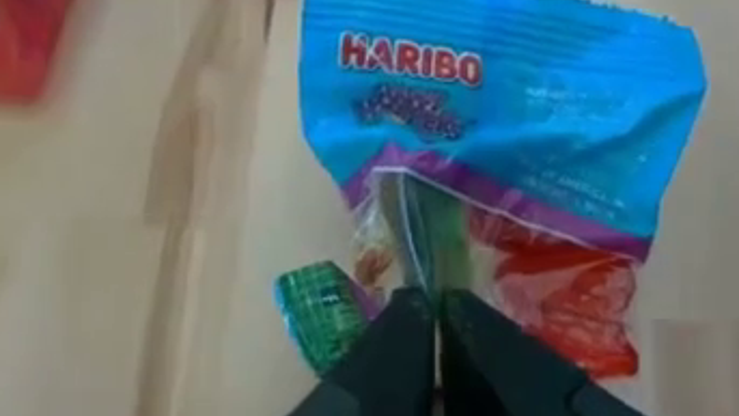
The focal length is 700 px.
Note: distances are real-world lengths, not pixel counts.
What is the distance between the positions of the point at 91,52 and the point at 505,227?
117 millimetres

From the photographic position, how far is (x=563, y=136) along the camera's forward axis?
0.364 ft

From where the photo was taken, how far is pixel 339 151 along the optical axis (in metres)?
0.113

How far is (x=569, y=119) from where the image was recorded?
0.111 m

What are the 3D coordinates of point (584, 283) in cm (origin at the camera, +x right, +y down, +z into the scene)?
(3.5, 1.2, 11.3)

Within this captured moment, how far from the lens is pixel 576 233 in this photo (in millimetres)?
112

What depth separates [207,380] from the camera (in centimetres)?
14.1

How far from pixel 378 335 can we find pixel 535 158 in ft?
0.138

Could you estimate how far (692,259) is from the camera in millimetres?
146

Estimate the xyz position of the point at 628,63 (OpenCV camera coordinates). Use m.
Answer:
(0.042, -0.023, 0.113)

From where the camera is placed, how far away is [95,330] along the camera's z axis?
146mm

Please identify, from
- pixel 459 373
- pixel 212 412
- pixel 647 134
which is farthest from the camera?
pixel 212 412

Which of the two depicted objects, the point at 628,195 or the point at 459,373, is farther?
the point at 628,195

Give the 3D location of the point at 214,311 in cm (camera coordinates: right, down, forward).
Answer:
(-3.2, 2.2, 14.6)

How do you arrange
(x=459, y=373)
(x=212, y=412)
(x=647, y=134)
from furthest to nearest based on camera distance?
1. (x=212, y=412)
2. (x=647, y=134)
3. (x=459, y=373)

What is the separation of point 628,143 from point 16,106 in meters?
0.139

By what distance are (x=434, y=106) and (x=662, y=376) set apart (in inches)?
2.84

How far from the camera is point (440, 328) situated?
93mm

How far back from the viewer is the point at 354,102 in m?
0.114

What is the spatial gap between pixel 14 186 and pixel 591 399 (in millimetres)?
139

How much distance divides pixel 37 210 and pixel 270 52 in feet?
0.213

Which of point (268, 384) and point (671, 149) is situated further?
point (268, 384)
